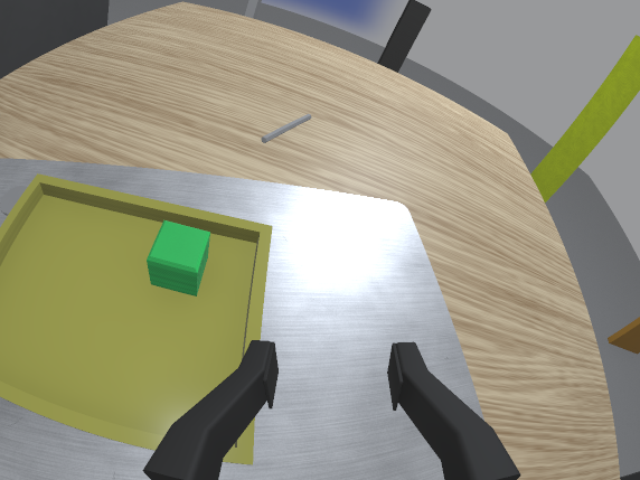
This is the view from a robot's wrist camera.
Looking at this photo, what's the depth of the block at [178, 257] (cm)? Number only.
13.9
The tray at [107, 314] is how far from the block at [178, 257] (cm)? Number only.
4.8
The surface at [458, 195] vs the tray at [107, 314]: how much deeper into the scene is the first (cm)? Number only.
18.5
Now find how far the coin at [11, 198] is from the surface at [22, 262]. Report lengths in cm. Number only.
5.6
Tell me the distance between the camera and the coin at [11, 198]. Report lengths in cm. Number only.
14.4
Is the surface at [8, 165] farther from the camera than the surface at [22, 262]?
yes
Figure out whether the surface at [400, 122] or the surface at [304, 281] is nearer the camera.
surface at [304, 281]
